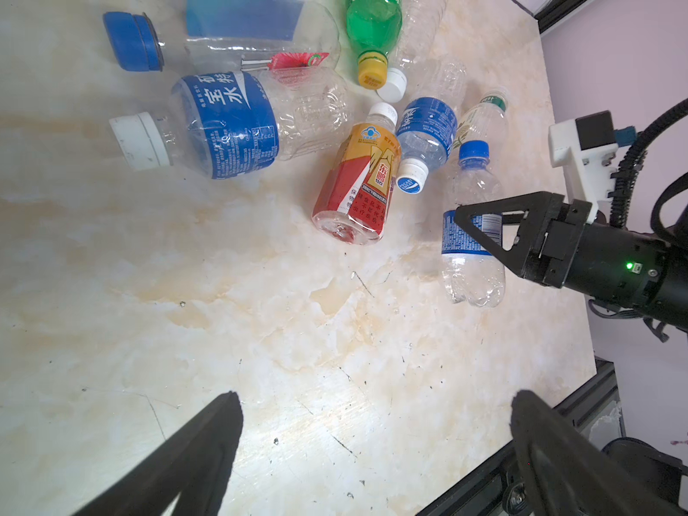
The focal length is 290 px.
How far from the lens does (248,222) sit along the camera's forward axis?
9.82 inches

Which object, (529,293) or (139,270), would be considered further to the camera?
(529,293)

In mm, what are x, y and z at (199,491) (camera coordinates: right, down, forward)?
(-39, 60, 86)

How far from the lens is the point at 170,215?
0.23 m

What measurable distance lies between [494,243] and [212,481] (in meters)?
0.23

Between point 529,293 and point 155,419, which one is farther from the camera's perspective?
point 529,293

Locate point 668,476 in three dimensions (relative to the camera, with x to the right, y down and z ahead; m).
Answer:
(0.346, 0.219, 0.280)

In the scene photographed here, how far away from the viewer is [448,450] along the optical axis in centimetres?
32.7

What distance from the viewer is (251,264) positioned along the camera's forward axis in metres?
0.25

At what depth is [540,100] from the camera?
1.741 ft

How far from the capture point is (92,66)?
212 millimetres

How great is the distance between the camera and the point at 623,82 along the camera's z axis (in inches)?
19.56

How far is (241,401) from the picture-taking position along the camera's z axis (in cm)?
23.6

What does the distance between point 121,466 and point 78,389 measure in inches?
2.08

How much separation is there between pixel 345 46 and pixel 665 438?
838 mm

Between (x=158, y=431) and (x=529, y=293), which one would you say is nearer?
(x=158, y=431)

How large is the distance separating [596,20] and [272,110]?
74.8 centimetres
